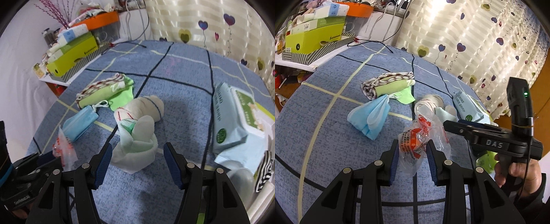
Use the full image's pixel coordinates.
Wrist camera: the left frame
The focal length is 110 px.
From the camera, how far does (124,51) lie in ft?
1.244

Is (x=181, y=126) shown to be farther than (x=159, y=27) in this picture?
No

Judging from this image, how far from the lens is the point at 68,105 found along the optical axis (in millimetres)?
255

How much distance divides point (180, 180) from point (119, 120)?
0.114 m

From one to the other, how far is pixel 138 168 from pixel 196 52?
17.19 inches

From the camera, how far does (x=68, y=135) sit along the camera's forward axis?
0.173 meters

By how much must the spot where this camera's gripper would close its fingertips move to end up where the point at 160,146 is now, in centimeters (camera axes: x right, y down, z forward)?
(3.6, 1.0, 3.0)

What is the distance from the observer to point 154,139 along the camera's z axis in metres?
0.126

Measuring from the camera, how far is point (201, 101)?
188 mm

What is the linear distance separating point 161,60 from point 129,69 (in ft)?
0.345

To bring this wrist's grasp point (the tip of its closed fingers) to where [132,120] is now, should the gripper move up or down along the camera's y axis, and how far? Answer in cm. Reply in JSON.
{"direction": "up", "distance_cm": 3.3}

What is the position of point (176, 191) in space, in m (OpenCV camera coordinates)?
(0.056, 0.107, 0.117)

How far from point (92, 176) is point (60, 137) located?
0.078 meters

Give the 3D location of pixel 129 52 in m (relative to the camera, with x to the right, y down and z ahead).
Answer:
(-0.028, -0.250, 0.360)

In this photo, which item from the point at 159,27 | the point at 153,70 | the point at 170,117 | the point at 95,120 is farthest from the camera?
the point at 159,27

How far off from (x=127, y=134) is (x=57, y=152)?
9.9 cm

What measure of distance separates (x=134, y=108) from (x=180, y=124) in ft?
0.276

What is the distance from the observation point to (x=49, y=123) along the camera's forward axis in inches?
9.20

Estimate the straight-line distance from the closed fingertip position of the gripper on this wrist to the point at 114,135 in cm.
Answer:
6.9

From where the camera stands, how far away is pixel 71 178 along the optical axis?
62 millimetres

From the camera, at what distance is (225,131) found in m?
0.116

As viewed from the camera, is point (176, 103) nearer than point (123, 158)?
No

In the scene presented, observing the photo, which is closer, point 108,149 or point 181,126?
point 108,149

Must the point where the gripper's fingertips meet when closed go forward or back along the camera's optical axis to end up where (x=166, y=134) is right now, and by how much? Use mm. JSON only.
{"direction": "forward", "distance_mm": 39}

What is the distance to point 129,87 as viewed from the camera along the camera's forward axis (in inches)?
8.93

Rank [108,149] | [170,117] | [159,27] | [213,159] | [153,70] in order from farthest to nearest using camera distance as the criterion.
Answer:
1. [159,27]
2. [153,70]
3. [170,117]
4. [213,159]
5. [108,149]

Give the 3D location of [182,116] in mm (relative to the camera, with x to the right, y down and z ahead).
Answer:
(83, -1, 180)
